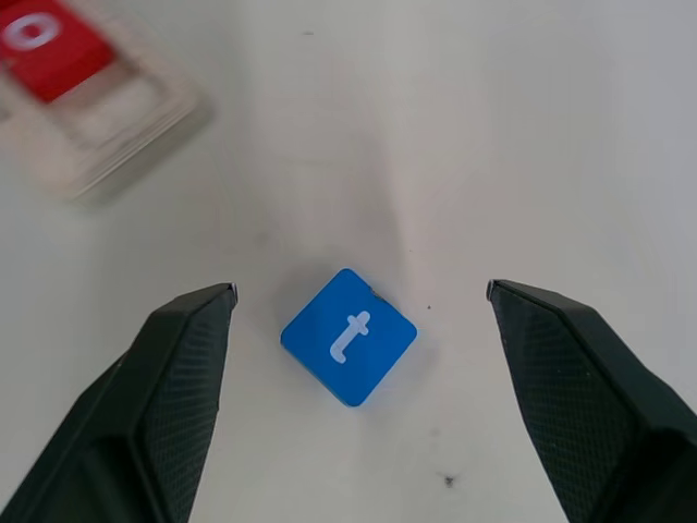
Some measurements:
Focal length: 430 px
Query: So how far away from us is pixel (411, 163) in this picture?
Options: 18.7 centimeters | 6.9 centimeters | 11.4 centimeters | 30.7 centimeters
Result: 18.7 centimeters
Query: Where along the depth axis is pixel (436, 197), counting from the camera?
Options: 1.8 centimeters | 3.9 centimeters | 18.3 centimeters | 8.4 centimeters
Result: 18.3 centimeters
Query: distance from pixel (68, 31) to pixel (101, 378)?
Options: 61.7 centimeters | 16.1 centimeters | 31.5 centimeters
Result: 16.1 centimeters
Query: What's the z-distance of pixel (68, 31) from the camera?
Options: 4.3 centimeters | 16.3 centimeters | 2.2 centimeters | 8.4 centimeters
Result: 16.3 centimeters
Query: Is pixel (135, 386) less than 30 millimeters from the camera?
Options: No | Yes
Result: No
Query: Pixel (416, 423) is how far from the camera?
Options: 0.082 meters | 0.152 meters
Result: 0.152 meters
